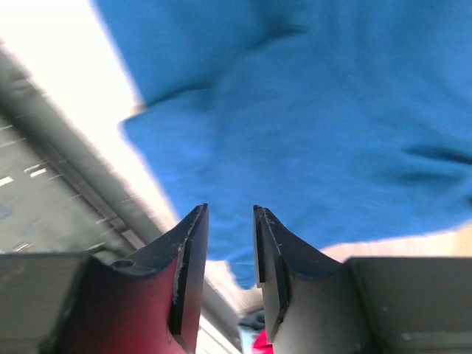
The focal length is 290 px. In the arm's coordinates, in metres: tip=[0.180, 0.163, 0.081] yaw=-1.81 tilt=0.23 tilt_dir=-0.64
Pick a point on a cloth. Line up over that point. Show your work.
Cloth: at (321, 112)
Where the gripper would land: (225, 148)
Offset right in the image ≈ 0.060 m
Offset up in the image ≈ 0.027 m
Image right, in the arm's axes = (cos(yaw), sin(yaw)) = (cos(-1.81), sin(-1.81)) = (-0.237, -0.972)
Image up, in the arm's axes = (-sin(yaw), cos(yaw)) = (0.972, -0.237)
Move = offset right · image right + offset up · image up = 0.060 · (-0.237, -0.972) + 0.027 · (0.972, -0.237) = (0.012, -0.065) m
Target = tip + move = (0.180, 0.163) + (0.012, -0.065) = (0.192, 0.098) m
Distance to move = √(0.012² + (-0.065)²) = 0.066 m
Lined up before the move (within 0.02 m)? 0.066 ≥ 0.02, so no
